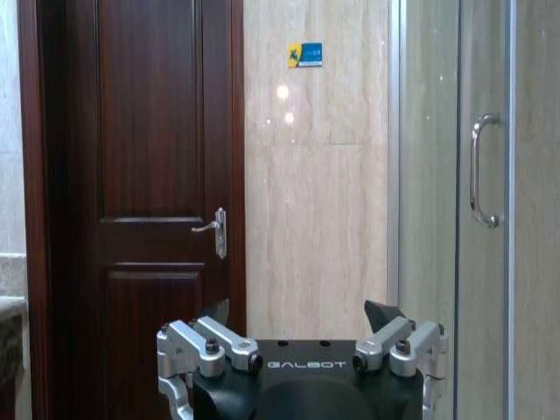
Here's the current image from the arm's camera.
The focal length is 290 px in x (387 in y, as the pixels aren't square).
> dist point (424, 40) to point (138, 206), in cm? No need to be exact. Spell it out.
One hundred nine centimetres.
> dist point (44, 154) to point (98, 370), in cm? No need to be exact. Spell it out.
Sixty-seven centimetres.
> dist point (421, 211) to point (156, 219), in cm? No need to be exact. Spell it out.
Ninety-six centimetres.
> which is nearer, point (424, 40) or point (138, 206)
Point (424, 40).
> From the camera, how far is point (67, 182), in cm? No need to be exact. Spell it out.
One hundred fourteen centimetres.
